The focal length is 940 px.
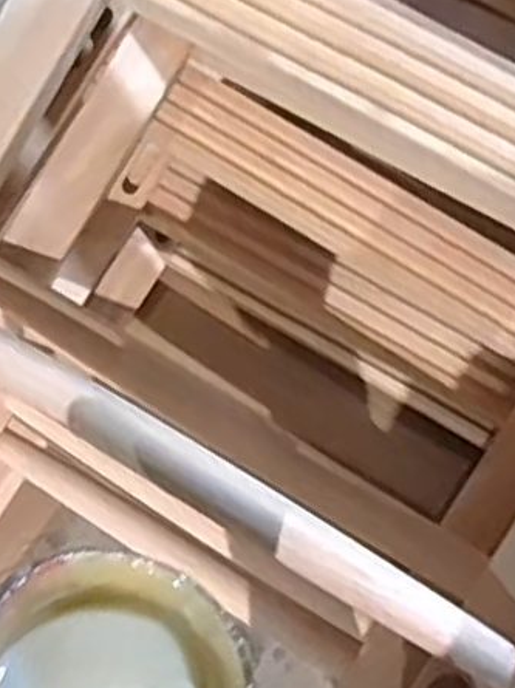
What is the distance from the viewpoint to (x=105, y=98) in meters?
0.499

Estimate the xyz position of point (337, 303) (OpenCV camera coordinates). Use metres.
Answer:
(0.047, -0.022, 0.570)

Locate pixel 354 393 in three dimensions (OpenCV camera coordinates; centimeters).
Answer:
(6.8, 3.6, 67.4)

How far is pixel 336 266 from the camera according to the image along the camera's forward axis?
1.864 ft

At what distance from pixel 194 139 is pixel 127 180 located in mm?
57

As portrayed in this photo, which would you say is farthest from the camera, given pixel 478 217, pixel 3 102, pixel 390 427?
pixel 390 427

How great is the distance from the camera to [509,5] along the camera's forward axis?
28.89 inches

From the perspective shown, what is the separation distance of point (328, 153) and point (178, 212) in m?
0.101

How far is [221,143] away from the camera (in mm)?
553

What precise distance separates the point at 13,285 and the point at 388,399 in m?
0.307

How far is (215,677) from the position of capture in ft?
0.904

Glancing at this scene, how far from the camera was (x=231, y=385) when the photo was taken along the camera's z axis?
0.680 m

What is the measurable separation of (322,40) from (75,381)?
0.179 metres

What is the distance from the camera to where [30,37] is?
16.64 inches

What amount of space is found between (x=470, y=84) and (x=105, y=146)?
187 millimetres

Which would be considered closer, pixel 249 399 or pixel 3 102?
pixel 3 102

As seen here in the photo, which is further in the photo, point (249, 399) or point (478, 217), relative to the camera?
point (249, 399)

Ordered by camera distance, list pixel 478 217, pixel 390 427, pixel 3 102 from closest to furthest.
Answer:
1. pixel 3 102
2. pixel 478 217
3. pixel 390 427

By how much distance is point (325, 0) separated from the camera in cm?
43.2

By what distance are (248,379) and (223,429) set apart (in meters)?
0.248

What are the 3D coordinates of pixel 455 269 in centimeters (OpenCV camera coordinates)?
(10.8, -3.9, 53.6)

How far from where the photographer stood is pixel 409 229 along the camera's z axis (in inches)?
21.32
